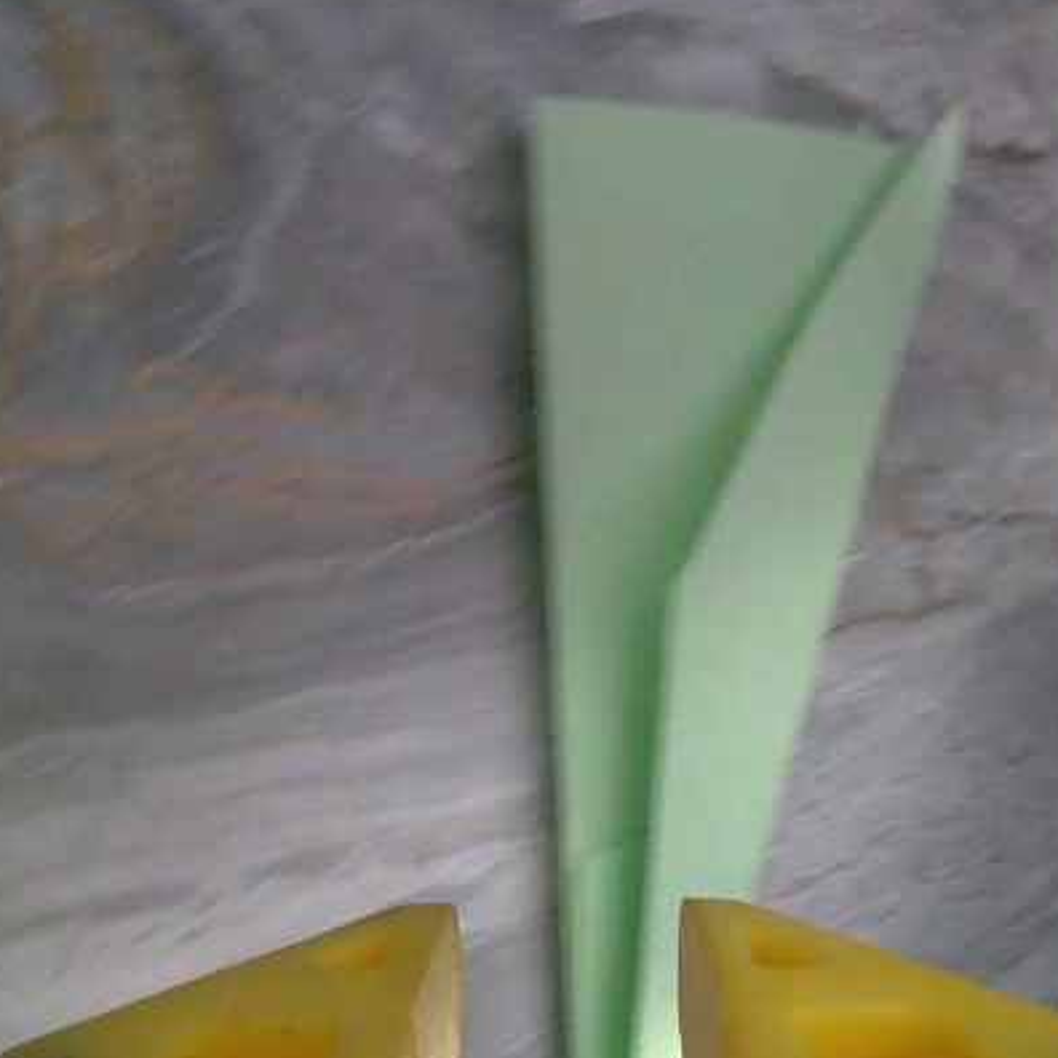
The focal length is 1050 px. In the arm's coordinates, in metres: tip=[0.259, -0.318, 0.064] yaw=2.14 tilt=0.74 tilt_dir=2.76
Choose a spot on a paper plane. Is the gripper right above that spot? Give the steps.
Paper plane: at (685, 535)
Where the gripper would land: (336, 829)
Offset right in the picture: about 0.054 m
Offset up in the picture: about 0.037 m
Picture right, in the arm's axes = (cos(yaw), sin(yaw)) = (cos(2.14), sin(2.14)) = (-0.539, 0.842)
Picture up, in the arm's axes = (-sin(yaw), cos(yaw)) = (-0.842, -0.539)
Move = offset right * picture right + offset up * picture up = 0.054 * (-0.539, 0.842) + 0.037 * (-0.842, -0.539) = (-0.060, 0.026) m
New position = tip + move = (0.259, -0.318) + (-0.060, 0.026) = (0.199, -0.292) m
Length of the move = sqrt((-0.060)^2 + 0.026^2) = 0.065 m
Lined up (within 0.02 m)? 0.065 >= 0.02, so no
